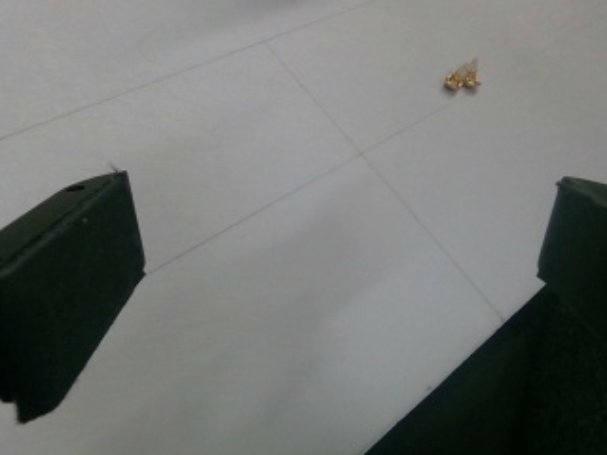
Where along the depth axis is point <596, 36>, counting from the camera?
Its depth is about 29.2 centimeters.
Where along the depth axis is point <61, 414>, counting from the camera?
Its depth is about 14.7 centimeters.
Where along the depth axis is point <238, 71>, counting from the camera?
Its depth is about 22.9 centimeters.
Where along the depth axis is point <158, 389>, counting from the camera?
Its depth is about 15.4 centimeters.
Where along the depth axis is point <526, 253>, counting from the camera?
Its depth is about 20.4 centimeters.
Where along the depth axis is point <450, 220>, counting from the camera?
Its depth is about 20.5 centimeters.
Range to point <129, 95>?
21.1 centimeters, roughly.
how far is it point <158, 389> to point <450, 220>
Approximately 15.2 centimeters.
